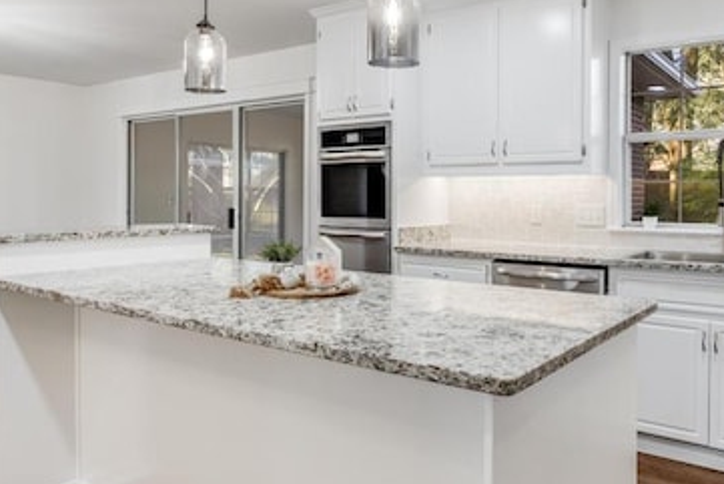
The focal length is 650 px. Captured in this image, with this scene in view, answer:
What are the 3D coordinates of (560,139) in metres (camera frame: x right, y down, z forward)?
(1.07, -0.55, 3.36)

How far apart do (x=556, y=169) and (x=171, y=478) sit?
234 cm

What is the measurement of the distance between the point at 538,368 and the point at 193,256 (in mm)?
2168

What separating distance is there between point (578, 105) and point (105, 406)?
260 cm

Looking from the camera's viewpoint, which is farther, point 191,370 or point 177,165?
point 177,165

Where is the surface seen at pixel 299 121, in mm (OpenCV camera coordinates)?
(-505, -1011, 5371)

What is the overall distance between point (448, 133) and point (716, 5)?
1593 millimetres

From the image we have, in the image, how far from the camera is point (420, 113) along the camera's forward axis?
3.93 metres

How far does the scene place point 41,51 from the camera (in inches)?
213

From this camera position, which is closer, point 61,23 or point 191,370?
point 191,370

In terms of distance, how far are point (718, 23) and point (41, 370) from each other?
3556mm

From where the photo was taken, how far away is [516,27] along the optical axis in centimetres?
347

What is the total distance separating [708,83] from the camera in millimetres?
3350

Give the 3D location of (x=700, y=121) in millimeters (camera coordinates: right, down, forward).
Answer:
(1879, -666, 3395)

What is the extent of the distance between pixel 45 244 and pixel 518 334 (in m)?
1.95

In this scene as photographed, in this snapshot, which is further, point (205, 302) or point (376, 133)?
point (376, 133)

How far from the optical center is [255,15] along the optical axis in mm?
4245

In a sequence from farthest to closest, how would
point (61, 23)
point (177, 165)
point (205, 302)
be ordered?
point (177, 165)
point (61, 23)
point (205, 302)

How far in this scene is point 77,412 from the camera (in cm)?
278

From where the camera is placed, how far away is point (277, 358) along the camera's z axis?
1935 mm

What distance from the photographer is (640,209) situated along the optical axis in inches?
143

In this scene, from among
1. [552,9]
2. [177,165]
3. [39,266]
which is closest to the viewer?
[39,266]

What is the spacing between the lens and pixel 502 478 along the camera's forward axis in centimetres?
135
